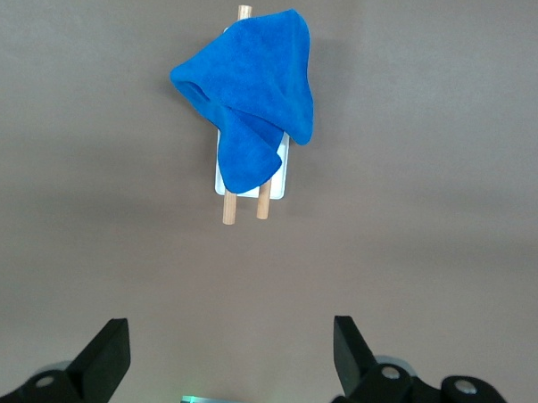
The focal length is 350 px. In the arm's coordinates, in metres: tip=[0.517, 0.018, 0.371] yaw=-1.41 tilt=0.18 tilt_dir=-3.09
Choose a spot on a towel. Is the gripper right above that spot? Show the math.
Towel: pixel (245, 81)
Where the gripper would land: (252, 169)
Offset right in the picture ~ -0.002 m
Offset up in the picture ~ 0.122 m
Picture right, in the arm's axes = (cos(yaw), sin(yaw)) = (cos(-1.41), sin(-1.41)) = (0.160, -0.987)
Picture up, in the arm's axes = (-sin(yaw), cos(yaw)) = (0.987, 0.160)
Move = offset right * picture right + offset up * picture up = -0.002 * (0.160, -0.987) + 0.122 * (0.987, 0.160) = (0.120, 0.021) m
Goal = tip + move = (0.517, 0.018) + (0.120, 0.021) = (0.637, 0.039) m
Length of the move = sqrt(0.120**2 + 0.021**2) = 0.122 m
Lined up (within 0.02 m)? 0.122 >= 0.02, so no
